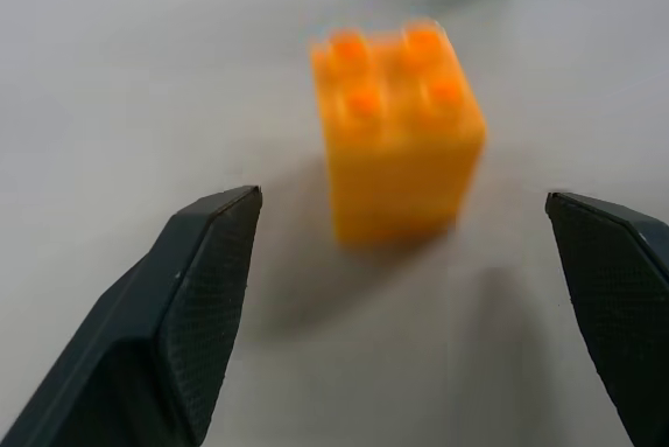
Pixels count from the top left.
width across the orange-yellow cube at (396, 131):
1.3in
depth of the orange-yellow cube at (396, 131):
3.5in
